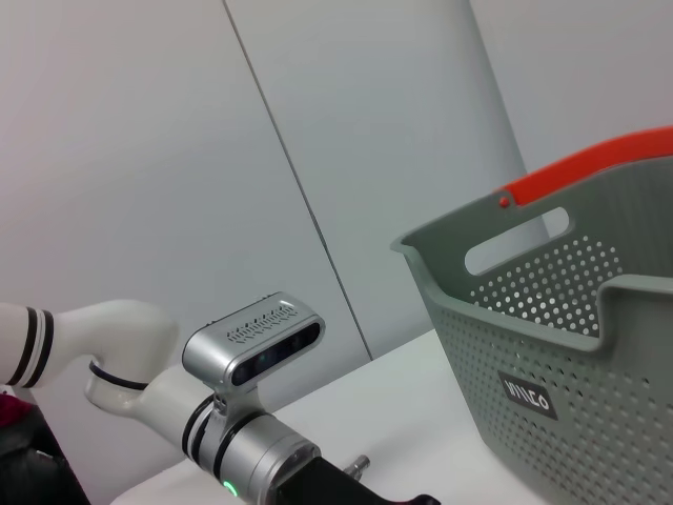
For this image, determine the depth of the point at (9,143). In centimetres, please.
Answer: 72.0 cm
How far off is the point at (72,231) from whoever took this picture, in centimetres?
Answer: 74.7 cm
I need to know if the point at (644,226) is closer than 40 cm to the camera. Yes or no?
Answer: no
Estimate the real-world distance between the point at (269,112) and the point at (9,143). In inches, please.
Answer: 11.7 in
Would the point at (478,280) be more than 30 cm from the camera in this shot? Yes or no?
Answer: yes
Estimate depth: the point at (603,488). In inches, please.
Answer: 14.0 in
